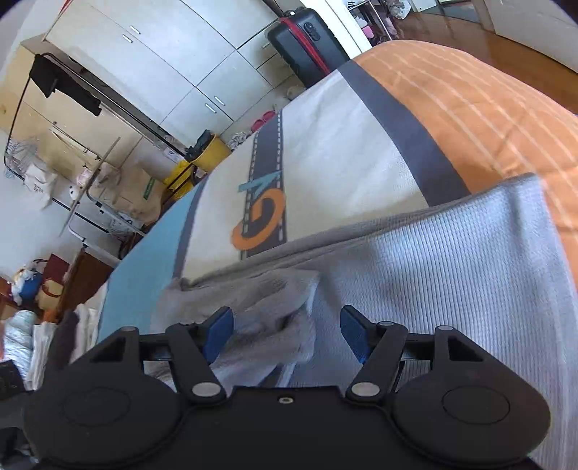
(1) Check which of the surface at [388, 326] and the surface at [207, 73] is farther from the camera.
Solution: the surface at [207, 73]
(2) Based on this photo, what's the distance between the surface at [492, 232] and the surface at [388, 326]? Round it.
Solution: 9 centimetres
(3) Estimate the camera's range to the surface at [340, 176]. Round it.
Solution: 24 centimetres
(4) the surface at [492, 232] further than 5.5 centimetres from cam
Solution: yep
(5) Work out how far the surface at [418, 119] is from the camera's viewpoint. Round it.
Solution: 21 centimetres
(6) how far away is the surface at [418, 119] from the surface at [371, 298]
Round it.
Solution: 17 centimetres
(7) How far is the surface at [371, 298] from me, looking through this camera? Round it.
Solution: 16 centimetres
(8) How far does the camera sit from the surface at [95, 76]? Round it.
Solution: 110 centimetres
